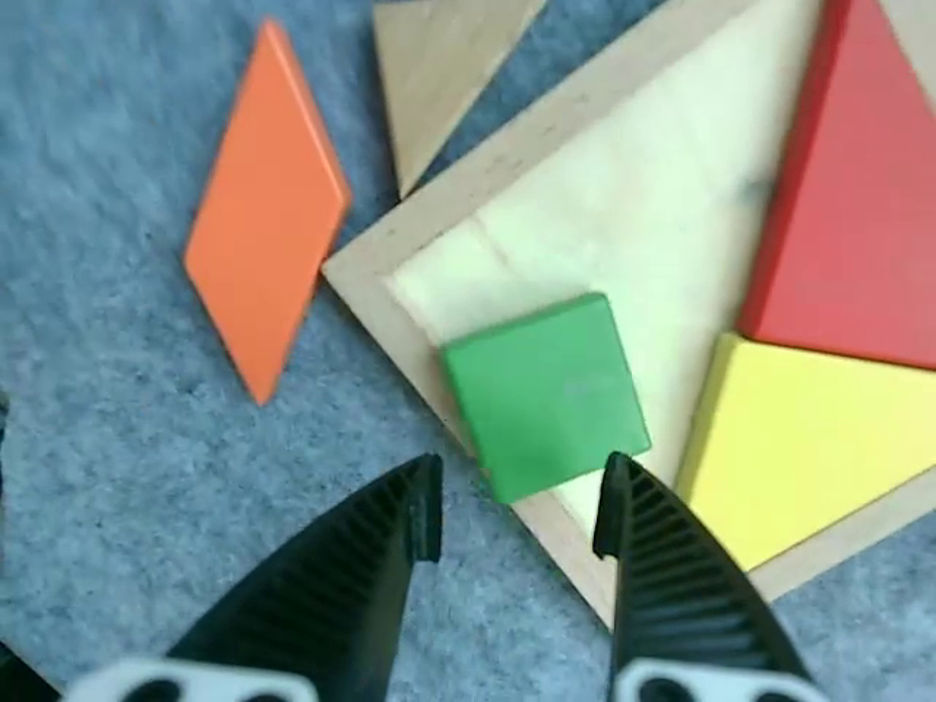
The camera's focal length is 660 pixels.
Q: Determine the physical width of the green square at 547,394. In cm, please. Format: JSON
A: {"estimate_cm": 3.4}
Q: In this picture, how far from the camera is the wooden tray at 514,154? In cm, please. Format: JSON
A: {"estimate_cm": 12.3}
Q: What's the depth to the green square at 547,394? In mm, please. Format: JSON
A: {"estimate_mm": 131}
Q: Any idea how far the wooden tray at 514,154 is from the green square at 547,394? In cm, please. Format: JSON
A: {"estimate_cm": 4.6}
